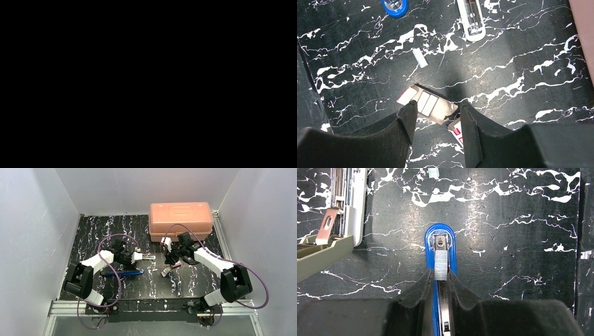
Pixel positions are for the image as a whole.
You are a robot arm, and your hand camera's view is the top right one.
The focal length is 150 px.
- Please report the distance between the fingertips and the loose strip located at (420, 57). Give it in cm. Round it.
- ~11cm
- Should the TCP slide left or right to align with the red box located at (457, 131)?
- right
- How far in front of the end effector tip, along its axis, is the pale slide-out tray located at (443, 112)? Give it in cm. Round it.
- ~4cm
